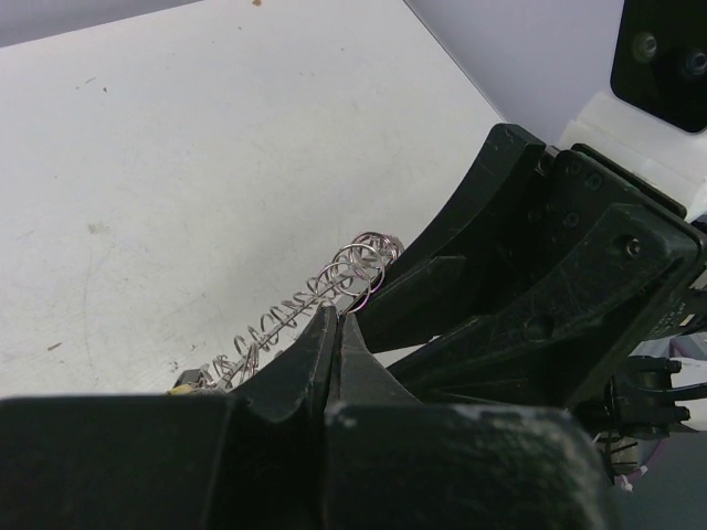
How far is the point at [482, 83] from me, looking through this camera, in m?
about 0.791 m
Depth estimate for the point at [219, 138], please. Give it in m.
about 0.553 m
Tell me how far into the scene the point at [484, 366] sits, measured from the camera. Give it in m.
about 0.150 m
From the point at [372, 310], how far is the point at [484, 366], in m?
about 0.046 m
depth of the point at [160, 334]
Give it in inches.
about 17.8 in
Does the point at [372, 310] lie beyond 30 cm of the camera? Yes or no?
no
